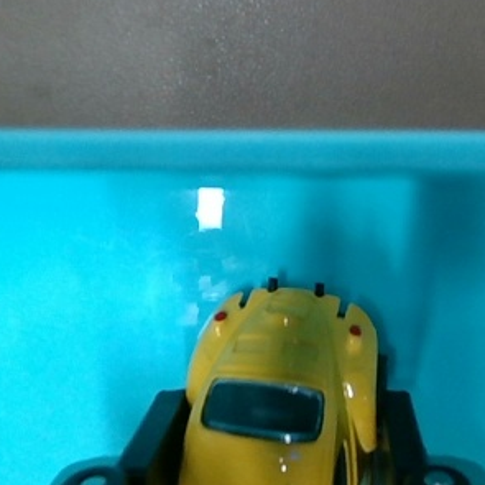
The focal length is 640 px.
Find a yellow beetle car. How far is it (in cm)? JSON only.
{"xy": [277, 426], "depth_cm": 12.6}
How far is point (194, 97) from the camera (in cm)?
16.6
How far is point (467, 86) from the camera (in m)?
0.166
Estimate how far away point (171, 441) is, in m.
0.140
